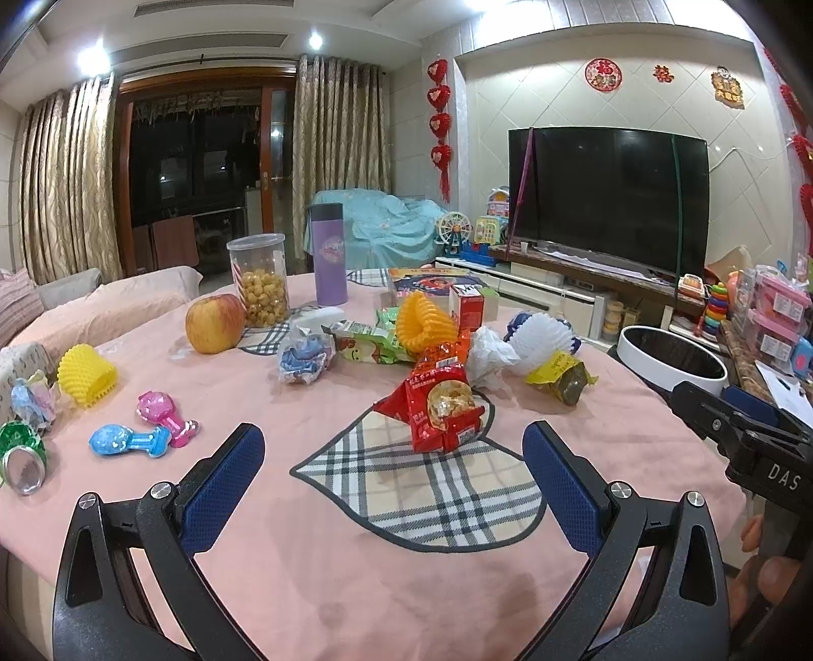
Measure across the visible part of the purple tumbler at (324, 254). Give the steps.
Real size ≈ 6.0 cm
Endpoints: (312, 255), (344, 253)
Size in the image = √((344 - 312)² + (255 - 253)²) = 32 px
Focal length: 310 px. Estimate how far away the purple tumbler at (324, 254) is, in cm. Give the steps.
Distance from the camera = focal length · real size / size in the image = 310 · 6.0 / 32 = 58.1 cm
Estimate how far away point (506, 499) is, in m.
0.19
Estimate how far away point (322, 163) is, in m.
2.44
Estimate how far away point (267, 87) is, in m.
2.02
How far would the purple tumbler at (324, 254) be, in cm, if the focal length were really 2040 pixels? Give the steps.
Distance from the camera = focal length · real size / size in the image = 2040 · 6.0 / 32 = 382.5 cm
